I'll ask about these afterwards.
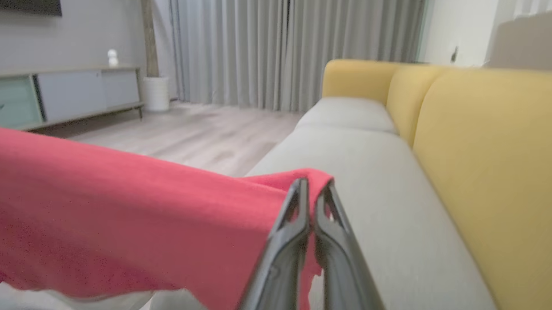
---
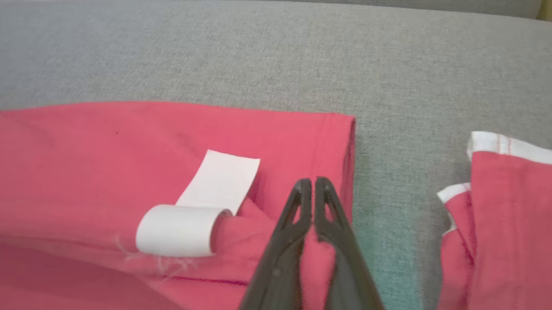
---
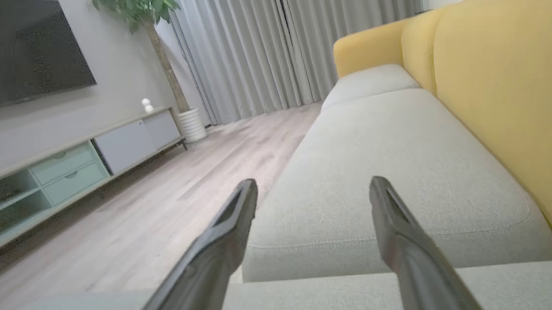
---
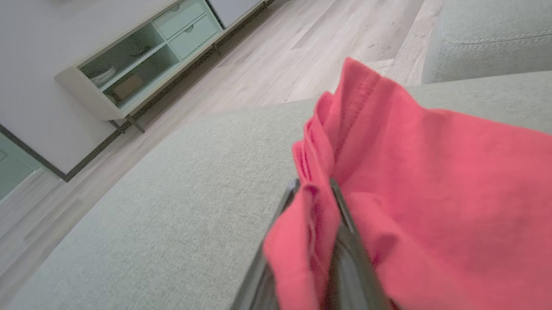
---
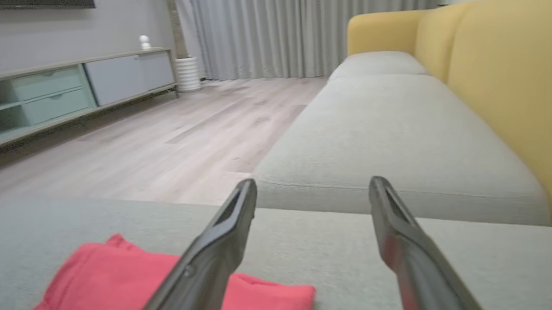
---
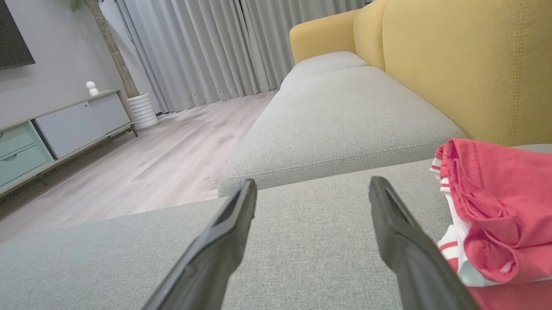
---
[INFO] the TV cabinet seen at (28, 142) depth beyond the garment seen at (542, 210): 1.9 metres
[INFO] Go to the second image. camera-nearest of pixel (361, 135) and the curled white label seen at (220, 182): The curled white label seen at (220, 182)
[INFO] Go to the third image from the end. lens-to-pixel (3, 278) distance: 1.4 metres
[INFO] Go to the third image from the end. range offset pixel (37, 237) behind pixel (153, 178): 1.1 metres
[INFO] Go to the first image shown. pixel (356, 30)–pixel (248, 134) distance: 1.8 metres
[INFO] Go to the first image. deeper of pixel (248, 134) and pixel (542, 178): Pixel (248, 134)
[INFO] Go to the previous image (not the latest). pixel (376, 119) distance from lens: 0.7 metres
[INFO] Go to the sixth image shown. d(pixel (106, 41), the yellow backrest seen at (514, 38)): 3.5 metres
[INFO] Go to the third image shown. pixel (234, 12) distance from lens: 3.5 metres
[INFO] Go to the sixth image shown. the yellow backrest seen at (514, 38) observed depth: 0.4 metres
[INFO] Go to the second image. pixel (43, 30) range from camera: 0.3 metres
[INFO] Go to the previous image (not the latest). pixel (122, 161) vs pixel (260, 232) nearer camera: Pixel (260, 232)
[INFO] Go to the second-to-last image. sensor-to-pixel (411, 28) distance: 2.2 metres
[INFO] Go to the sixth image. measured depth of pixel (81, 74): 2.9 metres
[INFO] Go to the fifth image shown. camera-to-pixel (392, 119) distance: 0.7 metres
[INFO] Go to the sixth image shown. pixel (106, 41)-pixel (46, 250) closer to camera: Pixel (46, 250)
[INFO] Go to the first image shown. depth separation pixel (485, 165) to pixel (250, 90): 3.1 metres
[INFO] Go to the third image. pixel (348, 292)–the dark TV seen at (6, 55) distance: 2.7 metres
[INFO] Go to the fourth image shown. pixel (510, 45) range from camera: 0.3 metres
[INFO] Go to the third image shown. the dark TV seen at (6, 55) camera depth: 2.0 metres
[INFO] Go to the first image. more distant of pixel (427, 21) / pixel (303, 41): Pixel (303, 41)
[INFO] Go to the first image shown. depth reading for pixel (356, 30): 3.1 metres
